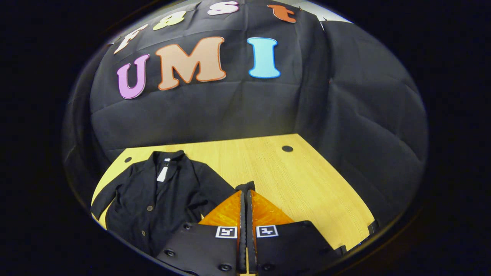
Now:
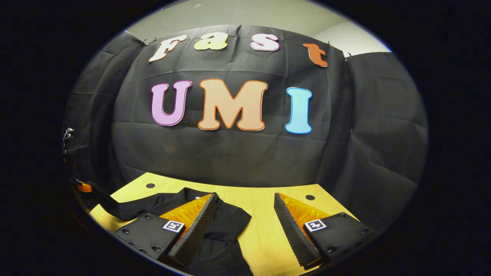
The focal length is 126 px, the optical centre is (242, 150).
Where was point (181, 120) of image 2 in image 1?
[144, 88]
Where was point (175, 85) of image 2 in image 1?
[135, 61]
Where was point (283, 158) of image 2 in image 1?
[252, 106]
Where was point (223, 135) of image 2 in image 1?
[185, 90]
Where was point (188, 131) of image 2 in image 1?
[152, 96]
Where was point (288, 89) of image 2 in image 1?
[249, 39]
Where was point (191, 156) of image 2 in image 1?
[159, 119]
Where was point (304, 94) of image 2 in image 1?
[268, 42]
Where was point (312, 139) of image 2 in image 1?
[282, 83]
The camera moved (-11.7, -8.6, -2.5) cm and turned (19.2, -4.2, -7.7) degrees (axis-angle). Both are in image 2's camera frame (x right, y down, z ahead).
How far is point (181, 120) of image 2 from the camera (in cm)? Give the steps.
Same point in image 1: (144, 88)
Lens distortion: too large to triangulate
Depth ≈ 63.4 cm
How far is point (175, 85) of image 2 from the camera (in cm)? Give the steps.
Same point in image 1: (135, 61)
Lens distortion: too large to triangulate
Depth ≈ 56.1 cm
